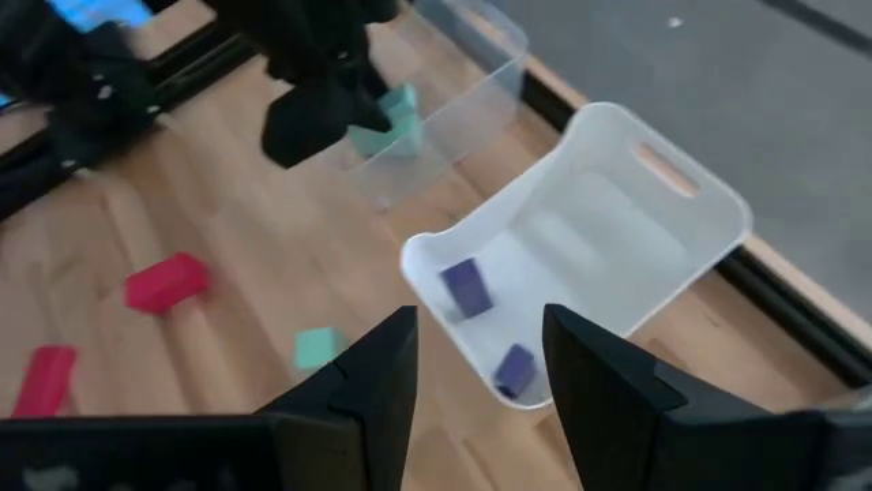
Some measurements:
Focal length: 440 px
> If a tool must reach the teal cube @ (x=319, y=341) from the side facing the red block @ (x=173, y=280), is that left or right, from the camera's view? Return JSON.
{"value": "left"}
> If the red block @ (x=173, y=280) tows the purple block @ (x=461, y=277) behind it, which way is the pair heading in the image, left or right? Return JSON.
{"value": "left"}
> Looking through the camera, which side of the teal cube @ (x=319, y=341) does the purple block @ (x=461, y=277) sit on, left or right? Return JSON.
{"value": "right"}
